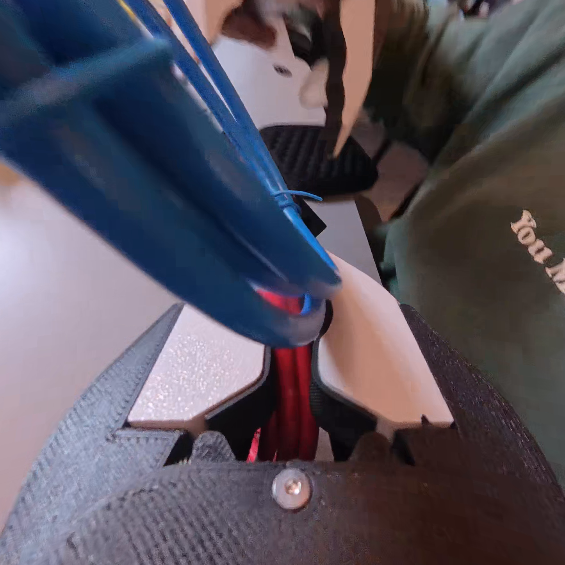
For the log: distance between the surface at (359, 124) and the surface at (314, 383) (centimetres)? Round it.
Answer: 165 cm
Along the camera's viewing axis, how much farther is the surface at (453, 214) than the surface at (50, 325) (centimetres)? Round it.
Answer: 6 cm
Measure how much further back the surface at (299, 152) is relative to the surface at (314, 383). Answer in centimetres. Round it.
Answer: 33 cm
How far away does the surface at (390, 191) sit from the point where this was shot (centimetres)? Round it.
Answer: 189 cm
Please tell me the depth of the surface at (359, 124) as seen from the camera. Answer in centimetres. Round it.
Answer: 147 cm
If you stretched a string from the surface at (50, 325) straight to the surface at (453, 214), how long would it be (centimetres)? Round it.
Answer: 34 cm
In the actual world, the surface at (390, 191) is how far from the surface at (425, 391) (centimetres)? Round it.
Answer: 202 cm
